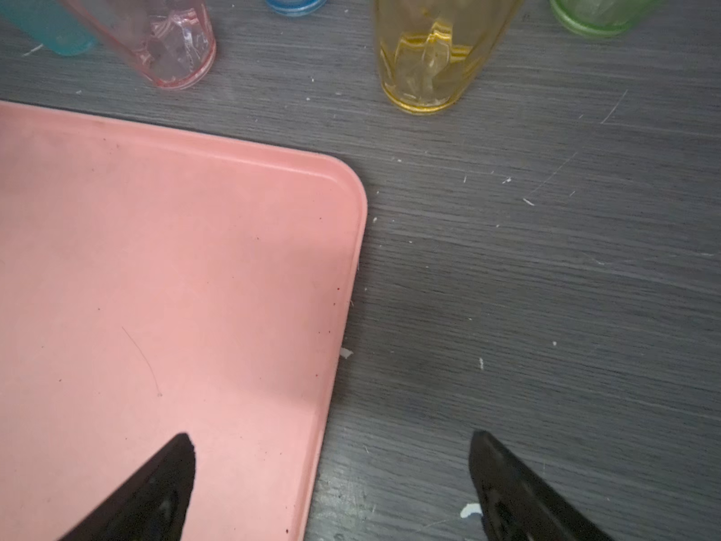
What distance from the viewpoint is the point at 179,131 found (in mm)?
201

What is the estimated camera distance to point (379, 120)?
20.7 centimetres

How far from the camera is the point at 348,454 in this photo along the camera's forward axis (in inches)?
6.74

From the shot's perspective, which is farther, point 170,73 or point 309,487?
point 170,73

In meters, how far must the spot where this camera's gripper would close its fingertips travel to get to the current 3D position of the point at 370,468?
0.094

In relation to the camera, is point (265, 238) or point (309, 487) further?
point (265, 238)

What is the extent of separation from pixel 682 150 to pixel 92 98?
0.403 m

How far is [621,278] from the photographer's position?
0.186 metres

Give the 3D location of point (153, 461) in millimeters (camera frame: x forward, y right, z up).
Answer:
(75, -55, -47)

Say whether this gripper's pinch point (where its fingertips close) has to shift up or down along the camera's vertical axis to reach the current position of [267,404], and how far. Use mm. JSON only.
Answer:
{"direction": "down", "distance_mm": 24}

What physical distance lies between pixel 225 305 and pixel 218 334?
0.67 inches

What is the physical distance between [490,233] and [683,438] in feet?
0.448

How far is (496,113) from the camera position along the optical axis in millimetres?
206

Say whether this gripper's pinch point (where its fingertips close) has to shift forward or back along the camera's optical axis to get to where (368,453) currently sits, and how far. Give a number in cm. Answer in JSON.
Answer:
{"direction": "forward", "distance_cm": 7.8}

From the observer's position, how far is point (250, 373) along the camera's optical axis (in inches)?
7.03

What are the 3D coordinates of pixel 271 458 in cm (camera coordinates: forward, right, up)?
(17.0, -5.2, -10.2)

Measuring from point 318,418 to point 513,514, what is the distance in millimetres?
118

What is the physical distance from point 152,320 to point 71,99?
0.182 metres

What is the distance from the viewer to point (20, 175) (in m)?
0.205

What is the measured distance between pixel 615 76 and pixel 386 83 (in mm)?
146

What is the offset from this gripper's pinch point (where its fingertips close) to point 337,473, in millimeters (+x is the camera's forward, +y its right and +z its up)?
(76, -5, -57)

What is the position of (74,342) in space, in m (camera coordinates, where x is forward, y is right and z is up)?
(0.183, -0.189, -0.044)

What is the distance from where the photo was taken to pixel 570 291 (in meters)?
0.185

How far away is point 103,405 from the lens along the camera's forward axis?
6.93 inches

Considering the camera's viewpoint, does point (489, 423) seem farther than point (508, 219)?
No
